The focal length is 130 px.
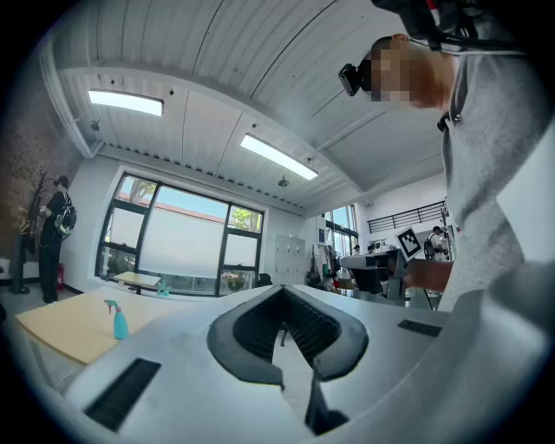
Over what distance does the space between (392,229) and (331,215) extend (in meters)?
3.82

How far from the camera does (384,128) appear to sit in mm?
1257

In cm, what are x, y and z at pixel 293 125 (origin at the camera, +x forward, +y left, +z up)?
(147.3, -17.0, 124.3)

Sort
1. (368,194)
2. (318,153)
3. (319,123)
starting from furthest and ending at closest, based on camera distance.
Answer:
1. (368,194)
2. (318,153)
3. (319,123)

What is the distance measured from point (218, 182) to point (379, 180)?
332.7cm

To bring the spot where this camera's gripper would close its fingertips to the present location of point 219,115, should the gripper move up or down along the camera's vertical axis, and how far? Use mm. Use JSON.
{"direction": "up", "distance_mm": 1402}

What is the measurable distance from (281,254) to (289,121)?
237.4 centimetres

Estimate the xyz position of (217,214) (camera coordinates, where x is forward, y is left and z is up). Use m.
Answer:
(2.879, 1.469, 0.154)

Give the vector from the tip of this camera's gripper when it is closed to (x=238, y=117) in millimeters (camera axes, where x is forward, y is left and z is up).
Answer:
(1256, 532, 1369)

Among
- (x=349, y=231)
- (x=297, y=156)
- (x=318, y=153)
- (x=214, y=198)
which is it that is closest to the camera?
(x=318, y=153)

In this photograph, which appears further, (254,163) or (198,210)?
(198,210)

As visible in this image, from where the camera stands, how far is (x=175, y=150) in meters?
1.79

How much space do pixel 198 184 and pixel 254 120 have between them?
5.874 ft

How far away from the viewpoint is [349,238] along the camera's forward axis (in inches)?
230.28

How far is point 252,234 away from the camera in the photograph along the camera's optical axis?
10.594ft

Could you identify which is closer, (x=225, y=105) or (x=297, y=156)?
(x=225, y=105)

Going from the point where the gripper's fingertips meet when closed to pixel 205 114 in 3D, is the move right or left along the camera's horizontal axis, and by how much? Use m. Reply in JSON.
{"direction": "left", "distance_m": 0.966}

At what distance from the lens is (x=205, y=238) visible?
8.607 feet

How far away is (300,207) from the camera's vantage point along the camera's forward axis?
12.717 feet

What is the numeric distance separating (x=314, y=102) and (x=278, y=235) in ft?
7.84

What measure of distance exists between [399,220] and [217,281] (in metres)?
8.24

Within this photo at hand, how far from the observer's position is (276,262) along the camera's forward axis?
2.64m

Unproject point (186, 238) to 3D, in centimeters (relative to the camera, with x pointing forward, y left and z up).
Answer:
(238.6, 196.8, -37.0)

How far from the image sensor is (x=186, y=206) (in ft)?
8.22

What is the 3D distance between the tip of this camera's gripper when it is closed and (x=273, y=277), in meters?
2.65

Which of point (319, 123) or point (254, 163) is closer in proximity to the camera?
point (319, 123)

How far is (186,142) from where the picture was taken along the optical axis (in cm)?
166.5
